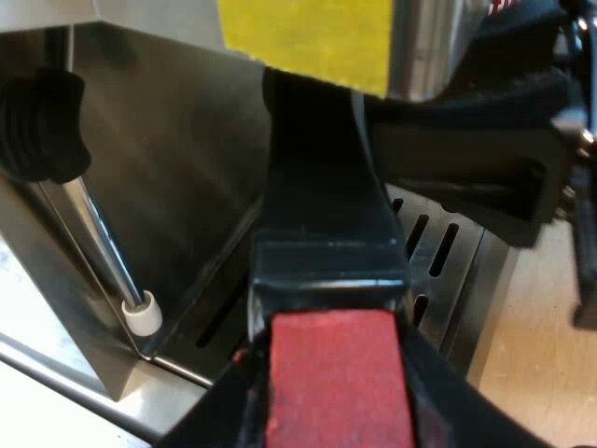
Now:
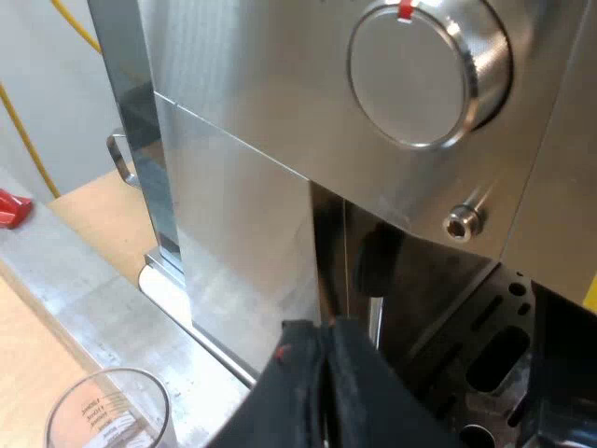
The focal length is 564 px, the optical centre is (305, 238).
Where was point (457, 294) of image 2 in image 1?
[260, 201]
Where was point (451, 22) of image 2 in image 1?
out of view
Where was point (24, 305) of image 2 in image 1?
out of view
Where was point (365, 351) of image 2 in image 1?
on the gripper
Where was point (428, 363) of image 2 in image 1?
[231, 286]
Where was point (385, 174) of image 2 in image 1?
out of view
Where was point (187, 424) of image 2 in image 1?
out of view
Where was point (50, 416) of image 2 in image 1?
out of view
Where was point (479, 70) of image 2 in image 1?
out of view
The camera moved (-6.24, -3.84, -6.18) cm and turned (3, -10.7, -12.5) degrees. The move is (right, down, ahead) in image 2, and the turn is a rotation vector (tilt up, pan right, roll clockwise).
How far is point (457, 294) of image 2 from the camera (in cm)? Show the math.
Match in image 1: (260, 201)
Lens distortion: small
Corrected for the turn = (260, 201) rotated by (-3, 10.7, 12.5) degrees = (371, 233)
Parallax in x = 371 - 457 = -86 px
Pixels from centre = 371 - 305 = 66 px
Depth = (focal length * move right - pixels from centre * move ahead) / parallax = (564 * (-6.24) - 66 * (-6.18)) / (-86) = (-3519.36 - (-407.88)) / (-86) = -3111.48 / (-86) = 36.2 cm
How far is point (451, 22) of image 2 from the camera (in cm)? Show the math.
Match in image 1: out of view, so can't triangulate
Depth ≈ 12.2 cm
